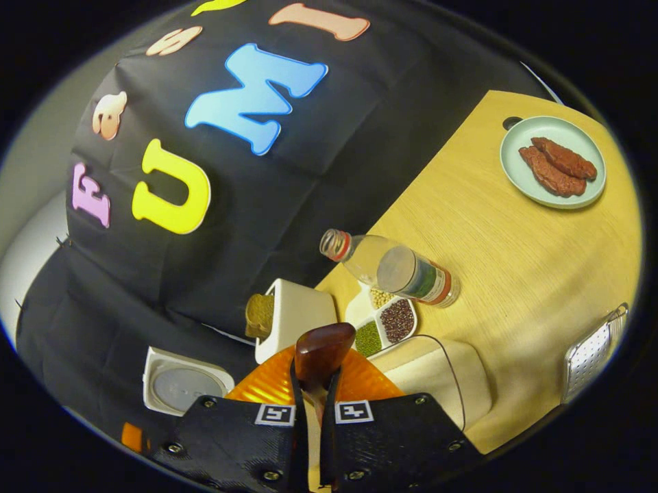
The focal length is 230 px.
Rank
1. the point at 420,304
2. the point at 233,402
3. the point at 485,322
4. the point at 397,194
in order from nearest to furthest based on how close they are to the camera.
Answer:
the point at 233,402 < the point at 485,322 < the point at 420,304 < the point at 397,194

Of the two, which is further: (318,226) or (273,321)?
(318,226)

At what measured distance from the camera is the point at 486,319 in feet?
0.77

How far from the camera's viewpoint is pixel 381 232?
1.862 feet

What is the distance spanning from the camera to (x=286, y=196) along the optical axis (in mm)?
647

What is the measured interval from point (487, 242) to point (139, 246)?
1.05 meters

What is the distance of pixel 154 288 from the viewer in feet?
2.34

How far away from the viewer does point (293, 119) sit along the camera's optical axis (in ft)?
1.66

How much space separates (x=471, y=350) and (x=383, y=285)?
157 millimetres

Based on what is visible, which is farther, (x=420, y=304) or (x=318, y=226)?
(x=318, y=226)

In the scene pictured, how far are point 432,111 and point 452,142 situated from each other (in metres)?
0.15

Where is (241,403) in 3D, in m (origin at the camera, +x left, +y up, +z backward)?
(0.032, -0.068, -0.059)

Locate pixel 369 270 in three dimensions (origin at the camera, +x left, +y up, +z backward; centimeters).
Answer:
(-4.2, -2.8, -23.1)

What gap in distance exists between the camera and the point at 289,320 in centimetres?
42.1

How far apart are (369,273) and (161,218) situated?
762 mm

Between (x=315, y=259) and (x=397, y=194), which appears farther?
(x=315, y=259)

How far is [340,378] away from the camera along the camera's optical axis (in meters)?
0.09

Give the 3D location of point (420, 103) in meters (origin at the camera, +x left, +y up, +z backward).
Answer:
(-0.263, 0.450, -0.455)

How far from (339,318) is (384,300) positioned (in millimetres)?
154

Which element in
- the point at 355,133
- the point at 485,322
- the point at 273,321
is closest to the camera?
the point at 485,322

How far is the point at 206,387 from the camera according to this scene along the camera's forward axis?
394 millimetres

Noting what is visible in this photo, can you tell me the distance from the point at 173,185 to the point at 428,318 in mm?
824

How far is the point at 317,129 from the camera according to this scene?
20.60 inches
